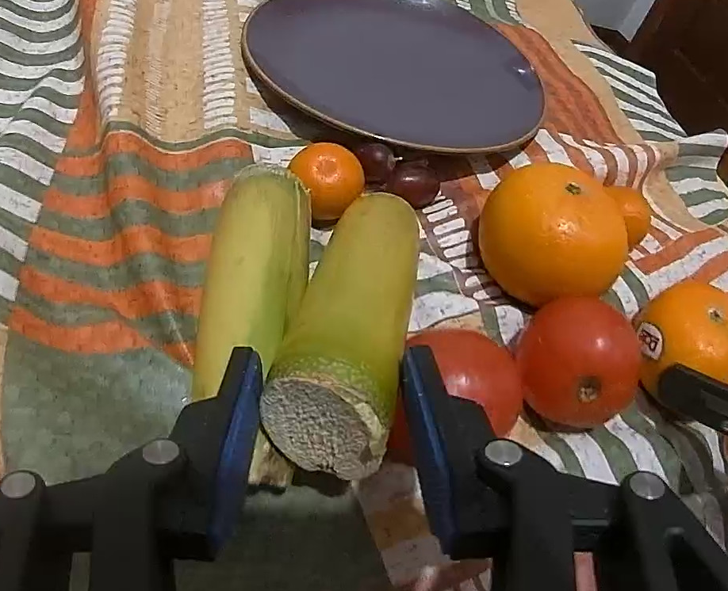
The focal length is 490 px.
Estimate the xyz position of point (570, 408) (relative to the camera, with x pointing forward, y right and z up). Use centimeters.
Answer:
(16.0, 7.3, -4.2)

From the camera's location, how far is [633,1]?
1.694 meters

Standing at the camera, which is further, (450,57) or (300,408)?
(450,57)

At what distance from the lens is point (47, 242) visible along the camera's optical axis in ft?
0.556

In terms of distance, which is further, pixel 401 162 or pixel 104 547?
pixel 401 162

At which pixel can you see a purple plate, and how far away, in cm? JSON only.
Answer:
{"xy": [393, 67], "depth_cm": 27.5}

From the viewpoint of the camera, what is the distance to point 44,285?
0.159 metres

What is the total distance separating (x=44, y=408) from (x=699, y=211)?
405 mm

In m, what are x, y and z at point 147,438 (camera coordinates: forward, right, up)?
(0.138, -0.066, -0.046)

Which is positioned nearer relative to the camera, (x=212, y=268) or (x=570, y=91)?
(x=212, y=268)

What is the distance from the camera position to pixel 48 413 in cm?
12.3

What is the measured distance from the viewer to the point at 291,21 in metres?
0.270

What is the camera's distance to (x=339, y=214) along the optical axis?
207mm

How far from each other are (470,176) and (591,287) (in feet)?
0.316

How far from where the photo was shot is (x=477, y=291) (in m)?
0.205

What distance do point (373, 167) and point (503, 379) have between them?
0.395 ft

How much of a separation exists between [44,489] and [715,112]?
222.7cm

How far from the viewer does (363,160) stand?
219 mm
